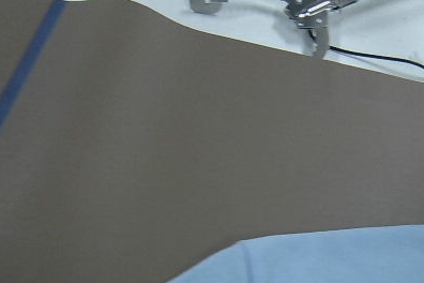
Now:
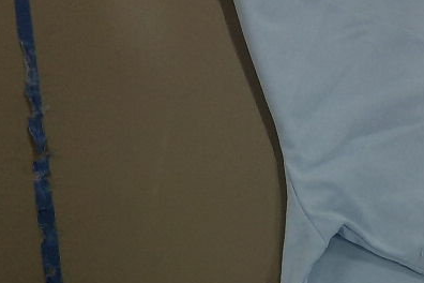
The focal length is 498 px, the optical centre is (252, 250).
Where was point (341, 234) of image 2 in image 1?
out of view
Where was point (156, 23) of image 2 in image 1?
[107, 257]
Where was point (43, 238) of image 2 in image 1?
out of view
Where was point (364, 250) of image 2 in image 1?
out of view
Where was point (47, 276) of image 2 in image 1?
out of view
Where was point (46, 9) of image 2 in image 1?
out of view
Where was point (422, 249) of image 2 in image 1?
out of view
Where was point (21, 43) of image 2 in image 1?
out of view
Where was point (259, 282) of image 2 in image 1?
out of view
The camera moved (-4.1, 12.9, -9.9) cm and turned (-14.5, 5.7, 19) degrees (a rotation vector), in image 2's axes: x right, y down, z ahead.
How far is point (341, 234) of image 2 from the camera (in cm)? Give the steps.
Same point in image 1: out of view, so can't triangulate
Depth by eye ≈ 31.6 cm
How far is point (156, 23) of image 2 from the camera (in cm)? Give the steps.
Same point in image 1: (107, 257)
Lens distortion: small
Without the rotation = (107, 257) rotated by (14.5, -5.7, -19) degrees = (39, 188)
Disparity in y = 188 − 23 = 165 px
Pixels from centre = 188 − 250 = -62 px
Depth = (focal length × move down − pixels from centre × move ahead) ÷ disparity = (498 × 12.9 − (-62) × (-9.9)) ÷ 165 = (6424.2 − 613.8) ÷ 165 = 5810.4 ÷ 165 = 35.2 cm
